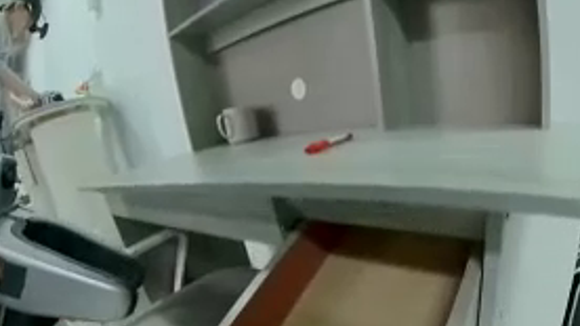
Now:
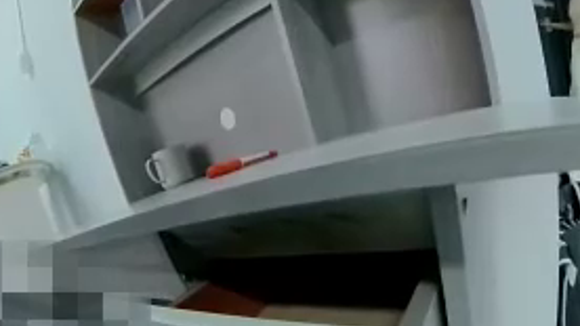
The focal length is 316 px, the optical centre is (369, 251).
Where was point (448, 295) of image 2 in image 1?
[486, 279]
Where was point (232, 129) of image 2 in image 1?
[301, 99]
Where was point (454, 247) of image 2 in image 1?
[498, 242]
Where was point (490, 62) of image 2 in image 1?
[547, 91]
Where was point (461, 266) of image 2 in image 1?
[497, 260]
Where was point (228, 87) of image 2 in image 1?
[303, 60]
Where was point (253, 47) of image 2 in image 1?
[334, 29]
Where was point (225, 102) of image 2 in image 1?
[299, 73]
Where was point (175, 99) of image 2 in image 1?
[249, 61]
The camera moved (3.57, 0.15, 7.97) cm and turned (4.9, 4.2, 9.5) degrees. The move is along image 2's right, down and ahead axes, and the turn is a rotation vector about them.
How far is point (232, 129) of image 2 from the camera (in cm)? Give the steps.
Same point in image 1: (301, 99)
Lens distortion: too large to triangulate
Depth ≈ 64.7 cm
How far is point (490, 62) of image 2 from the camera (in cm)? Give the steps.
Same point in image 1: (547, 91)
Lens distortion: too large to triangulate
Depth ≈ 32.5 cm
